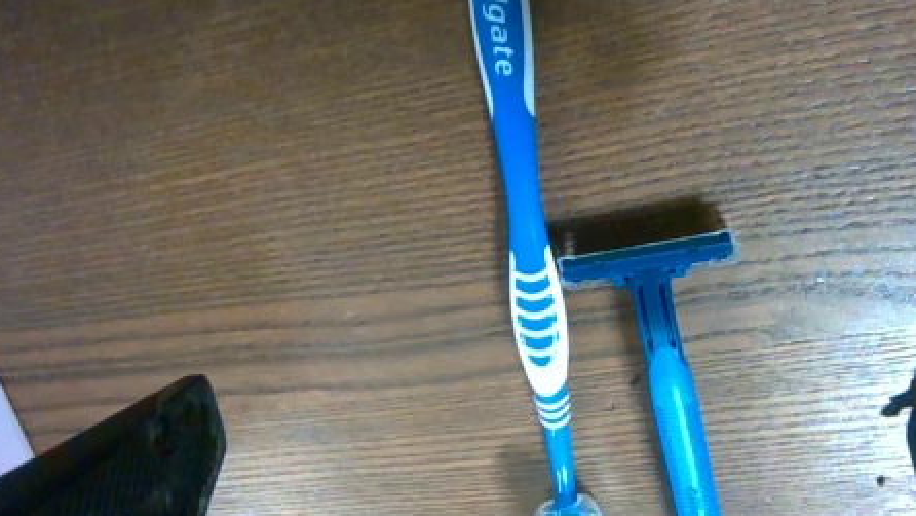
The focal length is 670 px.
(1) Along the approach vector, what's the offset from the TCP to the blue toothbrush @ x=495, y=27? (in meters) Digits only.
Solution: 0.074
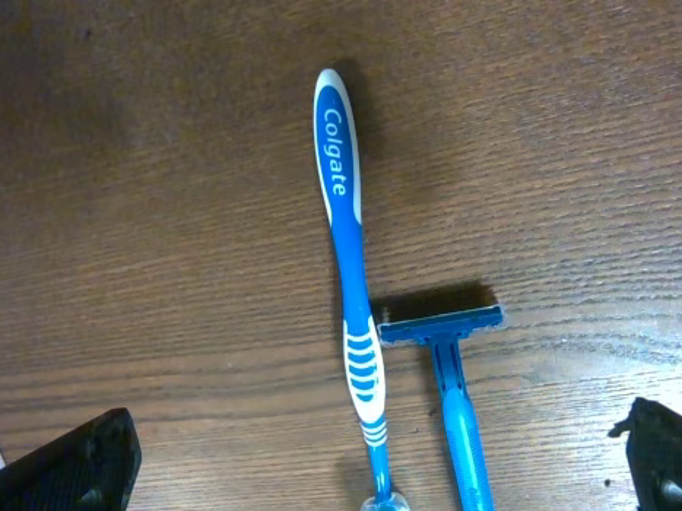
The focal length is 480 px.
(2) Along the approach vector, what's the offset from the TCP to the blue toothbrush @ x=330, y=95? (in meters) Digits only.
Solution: 0.081
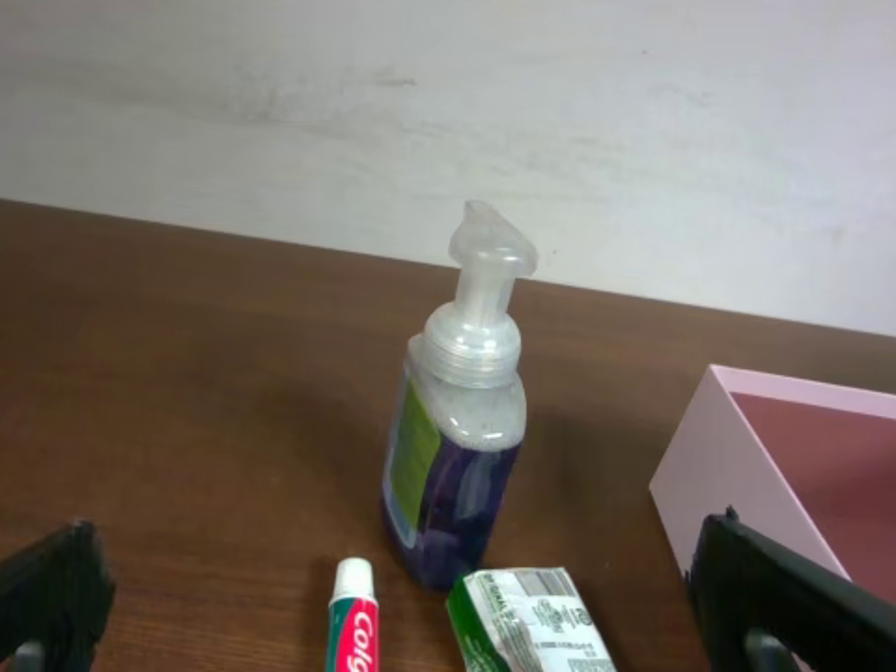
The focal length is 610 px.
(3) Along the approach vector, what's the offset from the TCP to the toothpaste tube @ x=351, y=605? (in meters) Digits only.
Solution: 0.105
